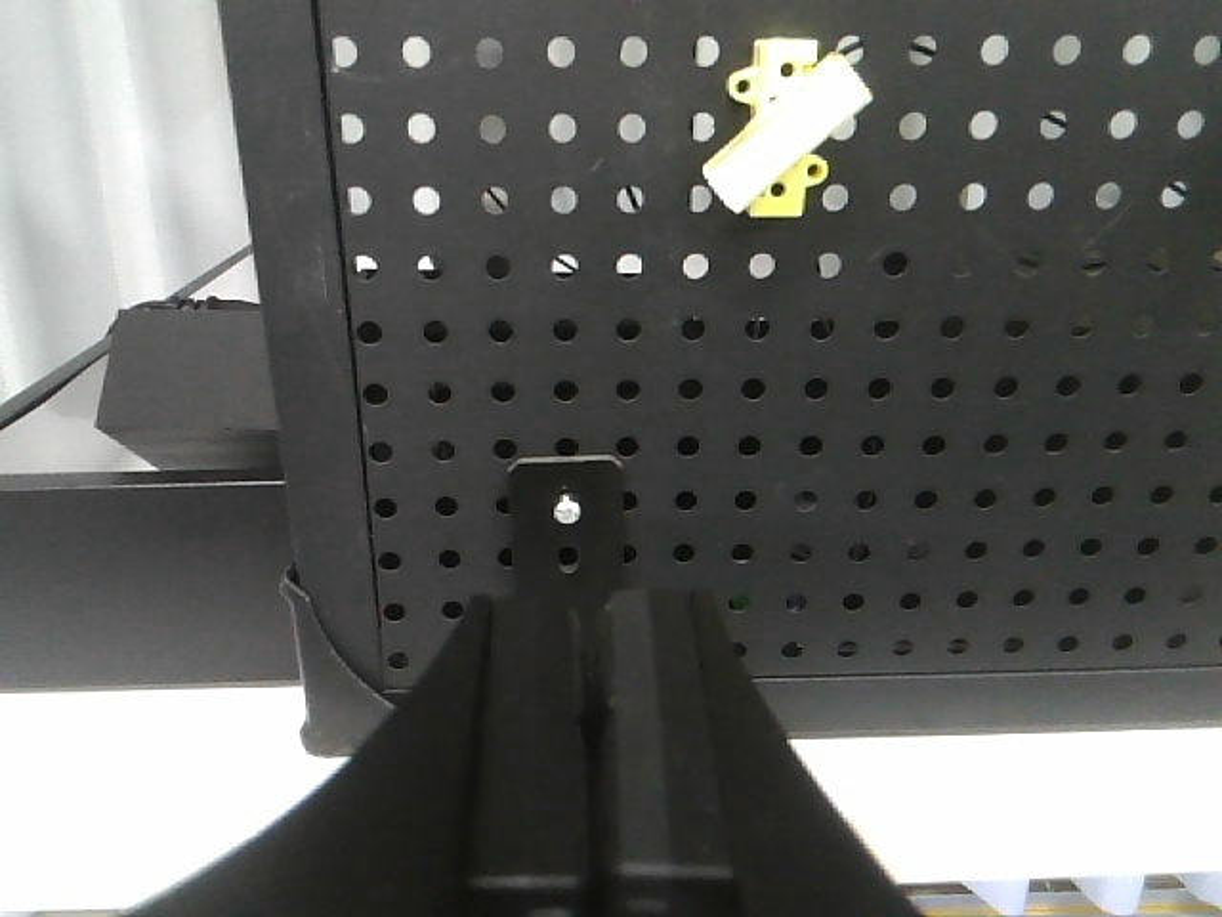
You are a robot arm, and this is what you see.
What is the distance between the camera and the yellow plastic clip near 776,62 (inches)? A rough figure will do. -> Close to 8 inches.
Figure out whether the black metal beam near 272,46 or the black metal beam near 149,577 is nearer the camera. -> the black metal beam near 272,46
